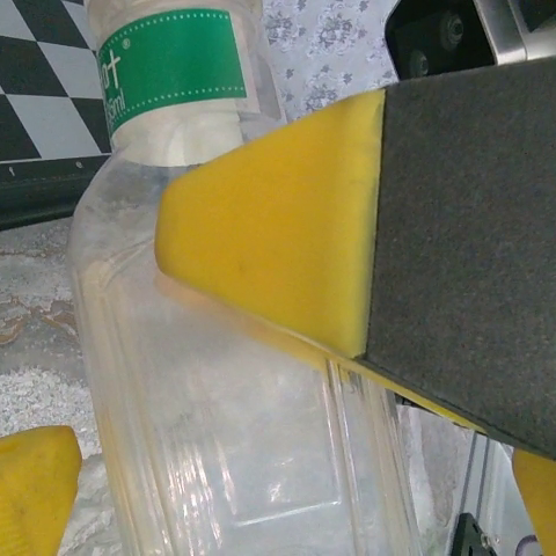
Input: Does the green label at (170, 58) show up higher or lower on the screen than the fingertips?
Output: Higher.
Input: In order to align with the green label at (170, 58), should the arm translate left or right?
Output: Left.
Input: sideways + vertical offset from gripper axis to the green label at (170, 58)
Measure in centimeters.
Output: 2.6 cm to the left, then 7.2 cm up.
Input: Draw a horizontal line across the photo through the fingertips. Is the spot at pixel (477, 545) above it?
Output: No.
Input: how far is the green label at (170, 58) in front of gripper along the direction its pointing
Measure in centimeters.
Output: 3.5 cm.
